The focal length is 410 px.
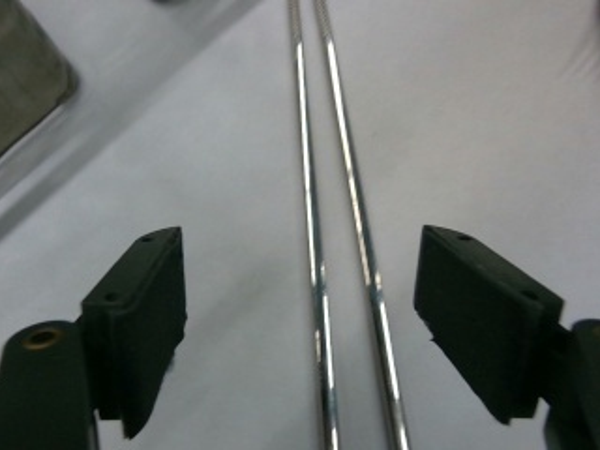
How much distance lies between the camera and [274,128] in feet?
0.553

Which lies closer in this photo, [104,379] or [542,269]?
[104,379]

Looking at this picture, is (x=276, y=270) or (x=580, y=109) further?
(x=580, y=109)

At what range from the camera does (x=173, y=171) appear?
0.162 meters

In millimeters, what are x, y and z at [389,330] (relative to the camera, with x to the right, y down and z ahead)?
(34, 41, 162)

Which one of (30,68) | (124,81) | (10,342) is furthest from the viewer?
(124,81)

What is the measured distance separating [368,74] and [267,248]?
86 millimetres

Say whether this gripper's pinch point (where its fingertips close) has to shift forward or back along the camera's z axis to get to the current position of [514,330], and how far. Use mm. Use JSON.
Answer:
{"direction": "back", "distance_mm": 41}

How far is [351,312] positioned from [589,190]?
0.113 metres

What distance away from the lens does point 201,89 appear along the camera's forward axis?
168 millimetres

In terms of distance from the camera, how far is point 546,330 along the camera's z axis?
0.233 feet

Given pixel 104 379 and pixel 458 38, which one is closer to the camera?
pixel 104 379

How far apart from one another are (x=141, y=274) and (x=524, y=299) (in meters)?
0.068

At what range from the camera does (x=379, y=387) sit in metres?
0.159

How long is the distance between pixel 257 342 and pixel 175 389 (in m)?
0.036

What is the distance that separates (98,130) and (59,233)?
0.045m

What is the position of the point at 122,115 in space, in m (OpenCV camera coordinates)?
(-0.073, -0.045, 0.163)

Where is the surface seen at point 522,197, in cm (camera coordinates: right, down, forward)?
(9.1, -1.1, 17.4)

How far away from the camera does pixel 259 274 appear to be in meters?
0.160

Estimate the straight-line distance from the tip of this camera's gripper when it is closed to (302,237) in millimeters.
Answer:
50

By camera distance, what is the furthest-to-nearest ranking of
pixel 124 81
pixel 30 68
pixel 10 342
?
pixel 124 81 > pixel 30 68 > pixel 10 342

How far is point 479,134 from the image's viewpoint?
17.7 centimetres

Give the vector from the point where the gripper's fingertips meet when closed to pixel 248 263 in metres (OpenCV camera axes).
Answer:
(-0.022, 0.008, 0.046)

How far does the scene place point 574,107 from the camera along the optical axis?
0.598ft

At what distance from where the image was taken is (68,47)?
16.4 cm

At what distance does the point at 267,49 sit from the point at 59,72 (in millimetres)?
83

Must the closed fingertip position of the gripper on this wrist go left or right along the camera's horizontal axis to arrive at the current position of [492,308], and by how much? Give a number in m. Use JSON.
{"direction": "right", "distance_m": 0.034}
